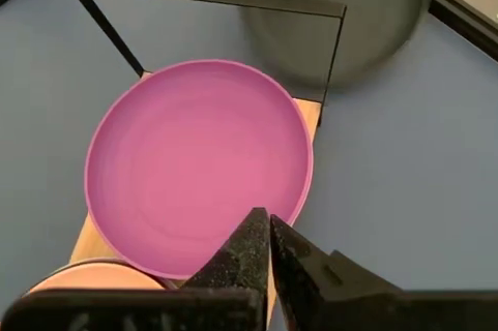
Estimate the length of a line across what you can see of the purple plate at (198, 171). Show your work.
Real size ≈ 19.4 cm
Edge pixels: (90, 216), (299, 107)
Size in the image = √((299 − 90)² + (216 − 107)²) = 236 px
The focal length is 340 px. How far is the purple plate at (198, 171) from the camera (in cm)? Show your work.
Distance = focal length × real size ÷ size in the image = 340 × 19.4 ÷ 236 = 27.9 cm
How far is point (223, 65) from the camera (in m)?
0.30
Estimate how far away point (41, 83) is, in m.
0.44
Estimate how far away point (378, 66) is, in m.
0.36
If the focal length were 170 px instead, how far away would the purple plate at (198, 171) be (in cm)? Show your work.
Distance = focal length × real size ÷ size in the image = 170 × 19.4 ÷ 236 = 14.0 cm
